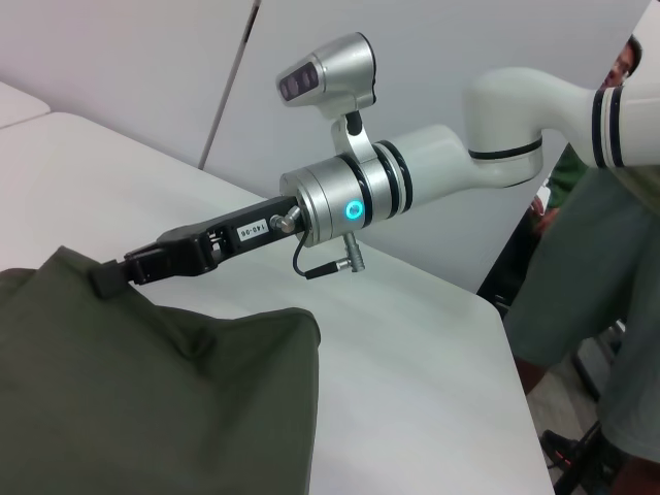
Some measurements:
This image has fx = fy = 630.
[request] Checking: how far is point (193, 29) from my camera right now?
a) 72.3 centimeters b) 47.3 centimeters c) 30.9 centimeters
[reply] a) 72.3 centimeters
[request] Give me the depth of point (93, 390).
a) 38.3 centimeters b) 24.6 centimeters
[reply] a) 38.3 centimeters
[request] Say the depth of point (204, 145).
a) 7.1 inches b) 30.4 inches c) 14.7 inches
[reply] b) 30.4 inches
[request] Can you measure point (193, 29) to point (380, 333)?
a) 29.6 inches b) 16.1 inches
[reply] b) 16.1 inches
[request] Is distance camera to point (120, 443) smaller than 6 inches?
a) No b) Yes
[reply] a) No
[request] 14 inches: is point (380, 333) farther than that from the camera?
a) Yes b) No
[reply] a) Yes
